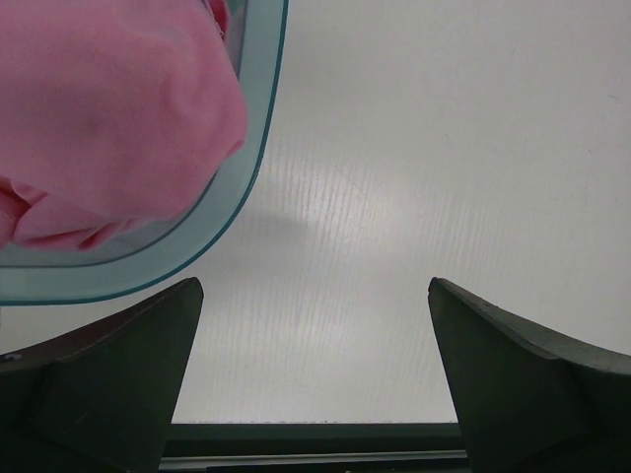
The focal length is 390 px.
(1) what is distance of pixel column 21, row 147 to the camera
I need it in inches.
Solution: 5.0
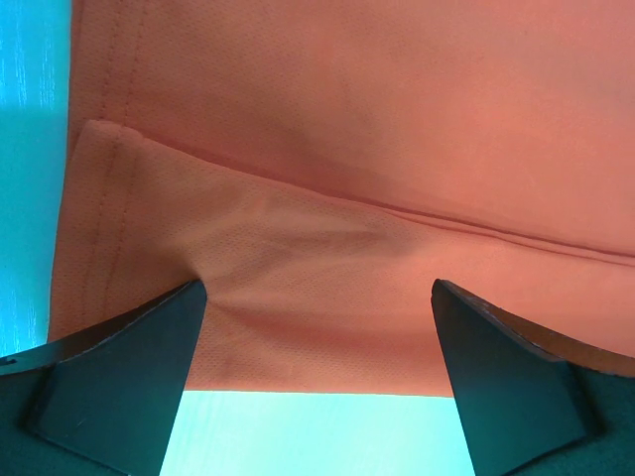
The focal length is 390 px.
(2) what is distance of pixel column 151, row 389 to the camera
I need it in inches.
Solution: 4.2
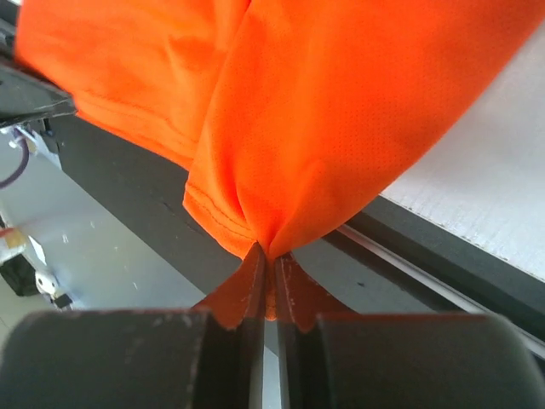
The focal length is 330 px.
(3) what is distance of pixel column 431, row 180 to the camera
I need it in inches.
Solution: 5.9
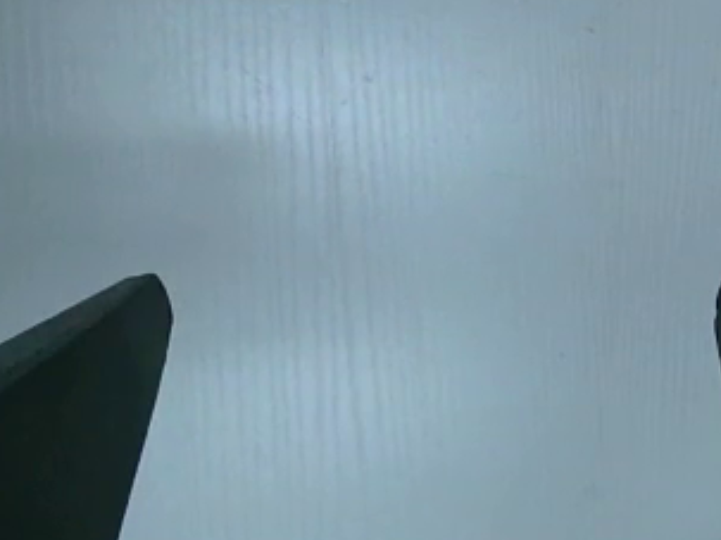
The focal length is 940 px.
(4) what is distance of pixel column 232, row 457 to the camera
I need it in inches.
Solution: 12.6
